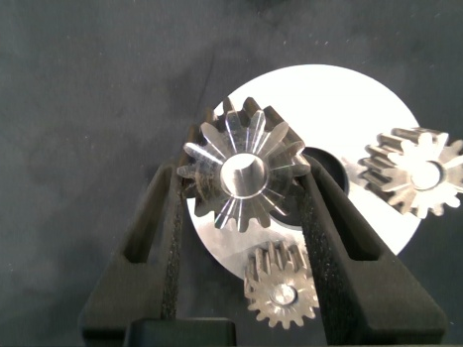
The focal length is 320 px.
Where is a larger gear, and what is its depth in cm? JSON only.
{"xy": [415, 174], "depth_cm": 15.0}
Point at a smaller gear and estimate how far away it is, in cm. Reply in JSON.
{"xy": [281, 295], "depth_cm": 17.4}
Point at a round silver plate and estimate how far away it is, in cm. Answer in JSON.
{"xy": [338, 108], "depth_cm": 17.1}
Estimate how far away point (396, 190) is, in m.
0.152
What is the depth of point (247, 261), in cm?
19.9
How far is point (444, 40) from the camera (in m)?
0.165
